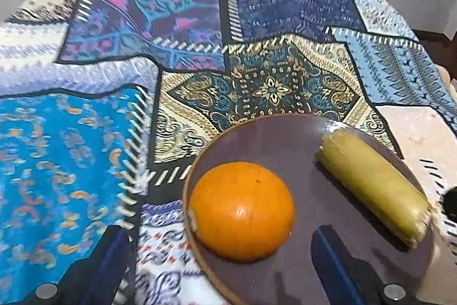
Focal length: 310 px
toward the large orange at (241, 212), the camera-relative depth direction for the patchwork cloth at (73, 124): closer
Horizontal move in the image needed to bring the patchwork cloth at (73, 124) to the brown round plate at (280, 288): right.
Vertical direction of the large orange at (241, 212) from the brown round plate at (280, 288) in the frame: up
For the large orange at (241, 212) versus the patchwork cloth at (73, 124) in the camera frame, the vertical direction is down.
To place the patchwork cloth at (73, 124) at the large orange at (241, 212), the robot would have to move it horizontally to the right in the image.
